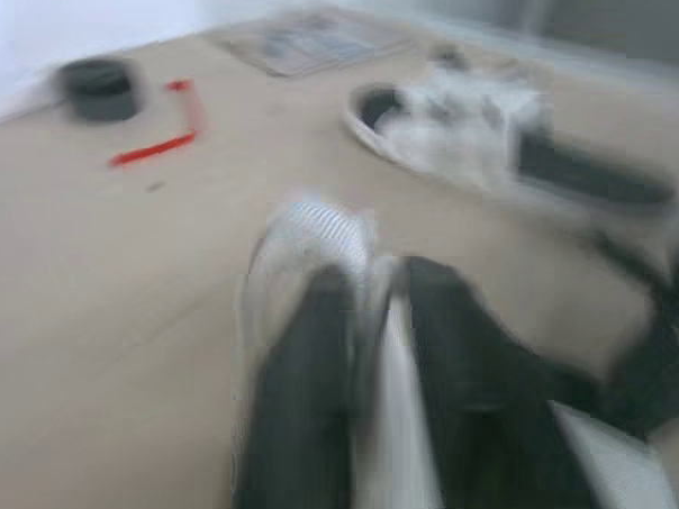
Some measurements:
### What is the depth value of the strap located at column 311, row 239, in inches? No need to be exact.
Around 4 inches

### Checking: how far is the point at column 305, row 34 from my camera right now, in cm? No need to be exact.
Around 60 centimeters

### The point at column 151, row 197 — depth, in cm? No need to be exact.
Around 33 centimeters

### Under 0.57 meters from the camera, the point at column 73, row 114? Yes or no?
Yes

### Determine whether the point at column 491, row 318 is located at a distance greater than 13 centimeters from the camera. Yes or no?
No

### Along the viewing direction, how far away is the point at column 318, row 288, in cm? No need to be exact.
Around 8 centimeters

